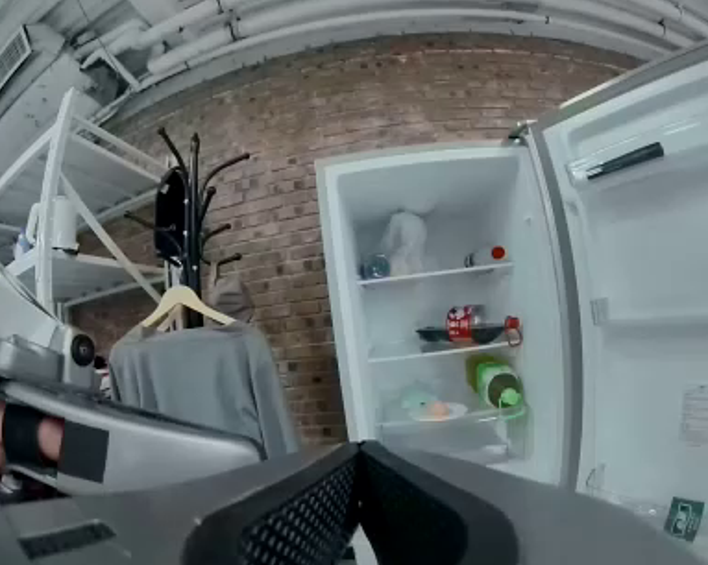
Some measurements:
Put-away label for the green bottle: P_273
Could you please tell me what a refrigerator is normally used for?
A refrigerator is normally used for keeping food and drinks cold and fresh.
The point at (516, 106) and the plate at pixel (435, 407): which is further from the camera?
point at (516, 106)
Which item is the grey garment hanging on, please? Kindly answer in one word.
Hanger
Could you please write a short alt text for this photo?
An open white appliance with bottles on its shelves stands by a brick wall, near a coat rack and a grey garment on a hanger.
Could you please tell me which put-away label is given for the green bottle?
The put-away label given for the green bottle is P_273.
